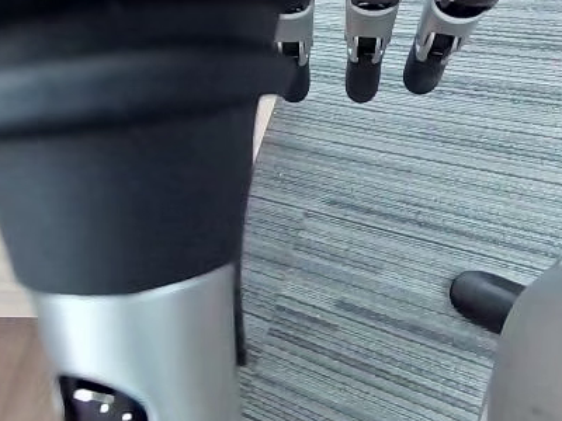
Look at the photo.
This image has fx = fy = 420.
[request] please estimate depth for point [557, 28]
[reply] Roughly 589 millimetres from the viewpoint.
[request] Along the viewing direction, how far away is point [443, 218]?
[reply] Approximately 591 millimetres.
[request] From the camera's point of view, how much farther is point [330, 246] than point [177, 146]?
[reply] About 588 millimetres.
